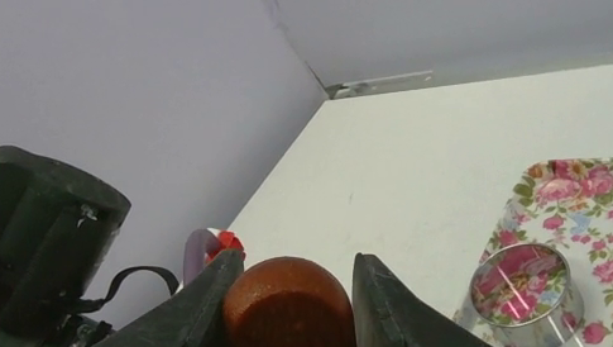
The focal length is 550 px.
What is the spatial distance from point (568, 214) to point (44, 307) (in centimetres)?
37.4

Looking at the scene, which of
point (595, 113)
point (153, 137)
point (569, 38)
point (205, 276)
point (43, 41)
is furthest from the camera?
point (153, 137)

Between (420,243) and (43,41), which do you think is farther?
(43,41)

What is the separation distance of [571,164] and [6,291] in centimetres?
41.4

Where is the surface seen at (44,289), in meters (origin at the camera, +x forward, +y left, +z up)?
(0.256, 0.123, -0.055)

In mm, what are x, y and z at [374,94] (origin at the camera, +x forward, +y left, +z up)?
(813, -100, 115)

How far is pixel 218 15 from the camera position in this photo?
2.585 ft

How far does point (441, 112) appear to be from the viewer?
25.42 inches

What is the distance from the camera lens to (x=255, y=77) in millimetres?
833

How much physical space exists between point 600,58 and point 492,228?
238mm

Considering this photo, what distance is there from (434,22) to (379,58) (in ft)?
0.400

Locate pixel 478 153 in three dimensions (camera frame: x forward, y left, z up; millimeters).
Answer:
(552, -173, 19)

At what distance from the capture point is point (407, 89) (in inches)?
30.01

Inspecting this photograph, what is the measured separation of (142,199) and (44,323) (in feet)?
1.535

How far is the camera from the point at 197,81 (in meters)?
0.770

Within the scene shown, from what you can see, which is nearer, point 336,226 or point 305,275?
point 305,275

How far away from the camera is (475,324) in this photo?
40.3 cm

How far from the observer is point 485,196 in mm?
503

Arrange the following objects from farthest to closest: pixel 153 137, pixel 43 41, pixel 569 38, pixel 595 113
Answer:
pixel 153 137 → pixel 43 41 → pixel 569 38 → pixel 595 113

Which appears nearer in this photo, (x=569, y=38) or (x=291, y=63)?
(x=569, y=38)

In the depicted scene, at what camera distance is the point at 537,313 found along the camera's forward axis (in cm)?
38.1

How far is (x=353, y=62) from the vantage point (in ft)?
2.717

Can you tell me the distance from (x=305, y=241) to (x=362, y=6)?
1.058 feet
